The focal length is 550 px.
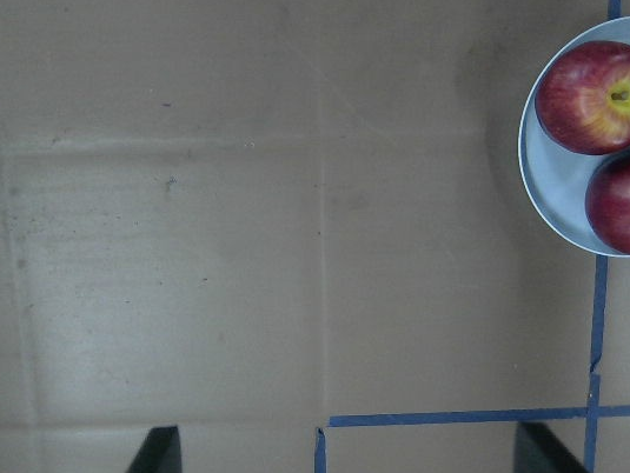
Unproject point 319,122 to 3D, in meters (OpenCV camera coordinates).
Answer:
(0.004, -0.091, 0.437)

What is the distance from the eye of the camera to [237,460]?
47.7 cm

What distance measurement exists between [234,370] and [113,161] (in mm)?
199

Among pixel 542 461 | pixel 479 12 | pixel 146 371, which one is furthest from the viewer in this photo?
pixel 146 371

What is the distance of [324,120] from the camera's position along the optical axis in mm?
437

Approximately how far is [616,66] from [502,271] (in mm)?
176

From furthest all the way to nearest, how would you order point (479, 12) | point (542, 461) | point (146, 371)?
point (146, 371), point (479, 12), point (542, 461)

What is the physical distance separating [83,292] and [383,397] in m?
0.269

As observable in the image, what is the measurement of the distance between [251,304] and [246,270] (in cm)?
3.0

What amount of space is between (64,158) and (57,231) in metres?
0.059

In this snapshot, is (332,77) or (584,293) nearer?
(332,77)

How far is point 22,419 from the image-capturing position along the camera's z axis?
0.461 m

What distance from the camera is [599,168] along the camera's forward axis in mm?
442

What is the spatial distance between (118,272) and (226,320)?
98mm

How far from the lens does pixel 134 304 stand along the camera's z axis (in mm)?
452

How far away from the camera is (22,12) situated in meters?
0.413

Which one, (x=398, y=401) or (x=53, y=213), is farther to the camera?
(x=398, y=401)

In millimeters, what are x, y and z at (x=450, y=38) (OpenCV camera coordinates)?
(106, -156, 432)

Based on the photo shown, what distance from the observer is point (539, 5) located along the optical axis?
43.1 cm

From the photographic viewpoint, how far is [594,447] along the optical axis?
0.493 meters

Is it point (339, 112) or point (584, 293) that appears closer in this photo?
point (339, 112)

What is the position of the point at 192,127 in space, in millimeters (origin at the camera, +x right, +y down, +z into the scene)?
(-97, -87, 433)

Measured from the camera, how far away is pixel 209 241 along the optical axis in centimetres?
44.7
